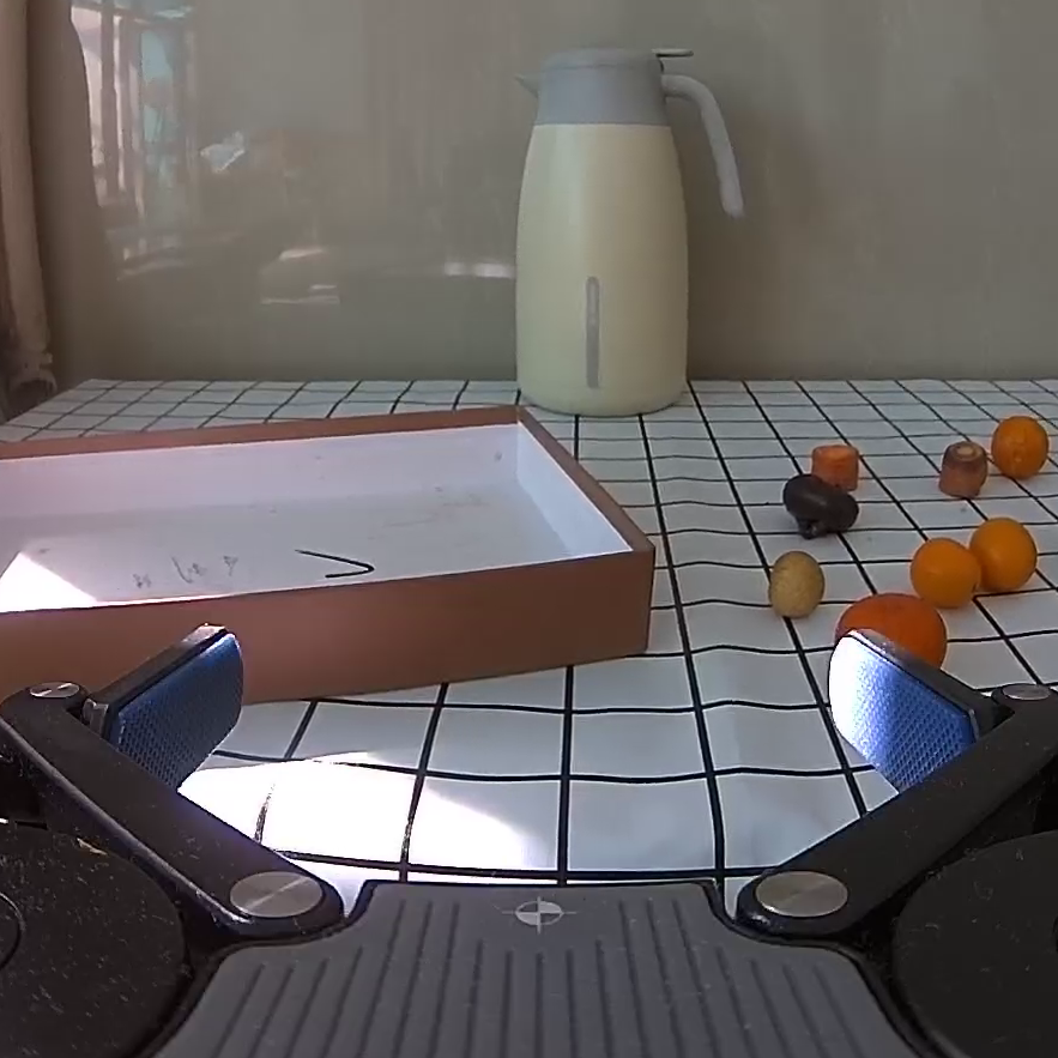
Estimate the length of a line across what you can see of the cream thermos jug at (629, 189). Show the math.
True size ≈ 26.6 cm
Opposite edges: (625, 413), (633, 50)
Size in pixels = √((633 - 625)² + (413 - 50)²) = 363 px
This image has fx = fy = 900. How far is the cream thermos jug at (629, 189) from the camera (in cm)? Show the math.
Distance from the camera = focal length × true size / size in pixels = 900 × 26.6 / 363 = 66.0 cm
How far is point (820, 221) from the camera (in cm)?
74.9
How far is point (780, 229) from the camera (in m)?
0.75
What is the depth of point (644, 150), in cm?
62.4
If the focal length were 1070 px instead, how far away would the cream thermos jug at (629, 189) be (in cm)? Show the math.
Distance from the camera = focal length × true size / size in pixels = 1070 × 26.6 / 363 = 78.4 cm
